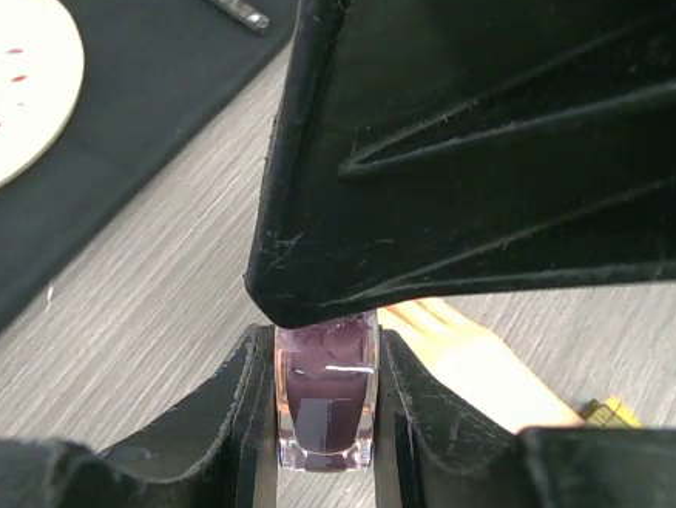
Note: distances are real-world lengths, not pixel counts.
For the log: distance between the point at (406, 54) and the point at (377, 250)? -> Looks like 3.0 centimetres.
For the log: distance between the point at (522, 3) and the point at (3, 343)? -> Looks like 37.6 centimetres.
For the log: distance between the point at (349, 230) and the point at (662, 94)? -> Looks like 4.4 centimetres.
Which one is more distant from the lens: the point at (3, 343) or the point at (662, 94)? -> That's the point at (3, 343).
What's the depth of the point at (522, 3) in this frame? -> It's about 6.4 centimetres away.
